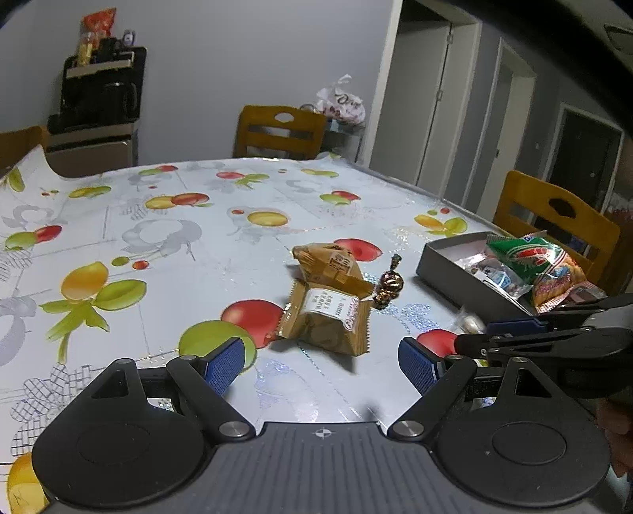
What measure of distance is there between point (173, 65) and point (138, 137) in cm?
37.8

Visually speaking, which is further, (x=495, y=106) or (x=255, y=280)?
(x=495, y=106)

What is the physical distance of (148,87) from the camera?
0.976m

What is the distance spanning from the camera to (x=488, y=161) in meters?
2.804

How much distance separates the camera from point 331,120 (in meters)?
1.317

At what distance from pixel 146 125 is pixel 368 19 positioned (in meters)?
1.358

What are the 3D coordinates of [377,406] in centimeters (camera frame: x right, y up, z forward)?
(3.3, -8.4, 16.9)

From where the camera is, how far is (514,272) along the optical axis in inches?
11.22

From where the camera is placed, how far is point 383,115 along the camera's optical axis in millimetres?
2551

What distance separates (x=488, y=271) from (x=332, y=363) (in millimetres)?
224

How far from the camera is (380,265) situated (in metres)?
0.329

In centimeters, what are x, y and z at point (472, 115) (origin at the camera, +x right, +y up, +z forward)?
(127.0, 132.7, 203.9)

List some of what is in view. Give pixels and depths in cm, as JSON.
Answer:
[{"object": "dark cabinet", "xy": [99, 99], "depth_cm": 78.4}, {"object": "candy", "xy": [390, 287], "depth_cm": 27.4}, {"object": "box", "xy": [443, 265], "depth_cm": 28.4}, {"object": "pastry packet", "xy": [328, 316], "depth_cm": 19.7}]

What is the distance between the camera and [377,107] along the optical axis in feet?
5.370

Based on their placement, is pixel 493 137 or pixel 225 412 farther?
pixel 493 137

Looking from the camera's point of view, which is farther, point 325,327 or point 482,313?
point 482,313

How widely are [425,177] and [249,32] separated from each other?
1900mm

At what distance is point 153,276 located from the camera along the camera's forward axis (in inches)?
9.46
